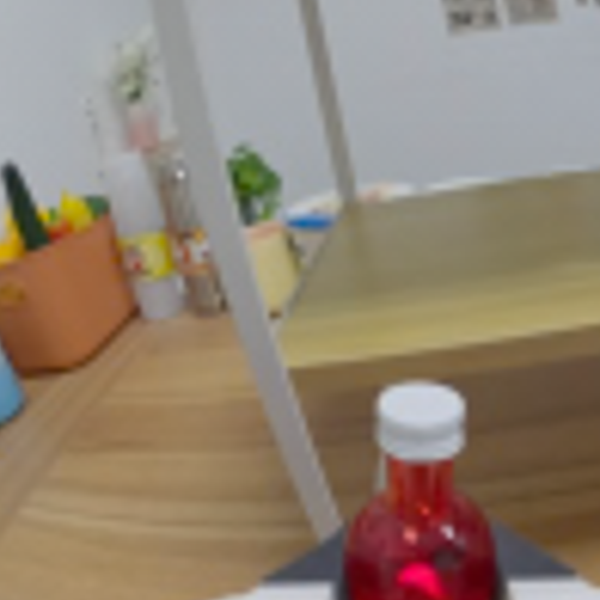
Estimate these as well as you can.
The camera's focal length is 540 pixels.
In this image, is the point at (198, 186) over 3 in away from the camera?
yes
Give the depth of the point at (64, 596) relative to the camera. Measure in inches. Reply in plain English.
11.3 in, roughly.
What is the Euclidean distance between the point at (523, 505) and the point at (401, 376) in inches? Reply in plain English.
Around 6.9 in, point to point.
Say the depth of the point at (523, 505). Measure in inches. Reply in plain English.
Its depth is about 10.8 in.
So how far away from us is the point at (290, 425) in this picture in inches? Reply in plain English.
About 7.0 in from the camera.
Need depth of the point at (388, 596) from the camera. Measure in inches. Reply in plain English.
Roughly 4.1 in.
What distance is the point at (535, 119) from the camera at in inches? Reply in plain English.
Roughly 67.4 in from the viewpoint.
